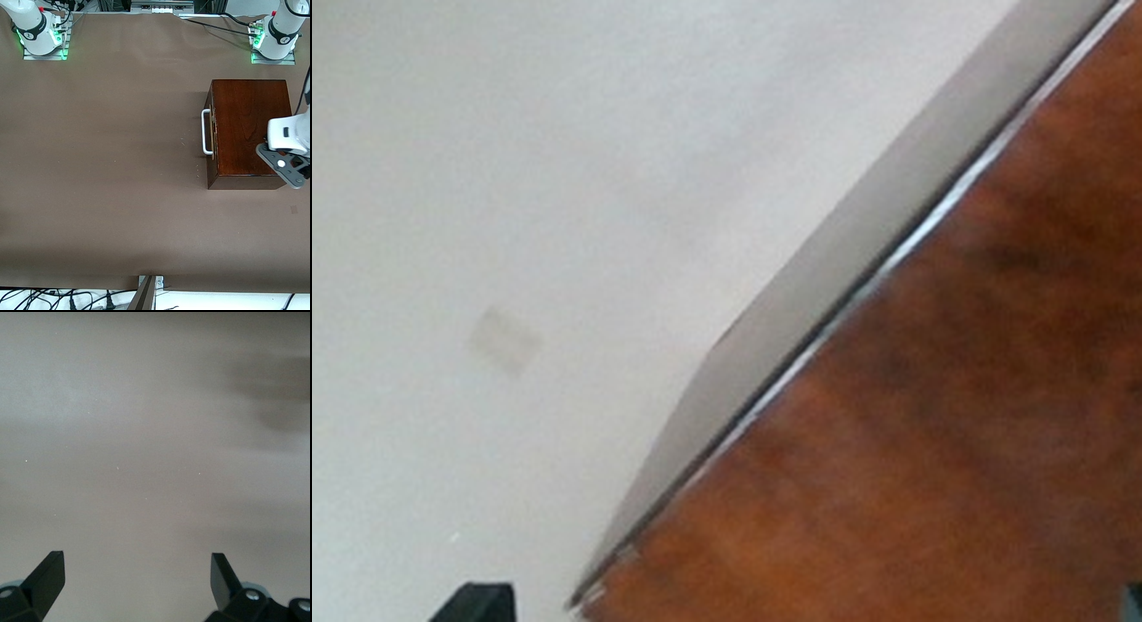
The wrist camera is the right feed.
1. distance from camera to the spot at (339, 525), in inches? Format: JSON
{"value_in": 21.3}
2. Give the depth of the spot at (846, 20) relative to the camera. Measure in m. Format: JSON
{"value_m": 0.434}
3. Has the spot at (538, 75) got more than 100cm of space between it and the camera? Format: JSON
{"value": false}
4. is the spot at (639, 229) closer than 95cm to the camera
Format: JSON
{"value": true}
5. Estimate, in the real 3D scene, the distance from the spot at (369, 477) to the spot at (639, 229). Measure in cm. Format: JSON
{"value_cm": 18.4}
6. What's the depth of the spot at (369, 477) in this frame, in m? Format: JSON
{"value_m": 0.532}
